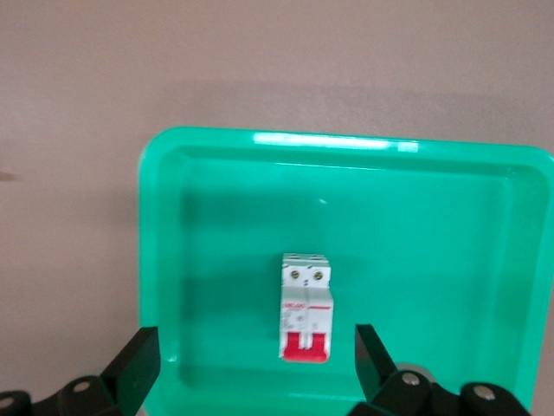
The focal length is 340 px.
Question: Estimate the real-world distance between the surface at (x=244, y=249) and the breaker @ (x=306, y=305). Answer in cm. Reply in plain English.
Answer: The surface at (x=244, y=249) and the breaker @ (x=306, y=305) sit about 8.3 centimeters from each other.

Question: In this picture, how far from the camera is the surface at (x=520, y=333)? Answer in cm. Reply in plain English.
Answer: In camera coordinates, the surface at (x=520, y=333) has a depth of 27.1 centimeters.

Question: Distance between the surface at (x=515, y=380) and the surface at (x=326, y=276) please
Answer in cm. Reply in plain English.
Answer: A string stretched from the surface at (x=515, y=380) to the surface at (x=326, y=276) would measure 18.5 centimeters.

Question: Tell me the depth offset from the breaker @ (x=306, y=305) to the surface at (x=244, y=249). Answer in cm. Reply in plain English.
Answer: The surface at (x=244, y=249) is more remote from the camera than the breaker @ (x=306, y=305) by 5.8 centimeters.

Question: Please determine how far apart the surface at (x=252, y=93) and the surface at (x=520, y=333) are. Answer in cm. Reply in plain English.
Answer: The segment joining the surface at (x=252, y=93) and the surface at (x=520, y=333) has a length of 29.5 centimeters.

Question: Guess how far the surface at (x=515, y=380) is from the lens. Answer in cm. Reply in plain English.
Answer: The camera depth at the surface at (x=515, y=380) is 27.6 centimeters.

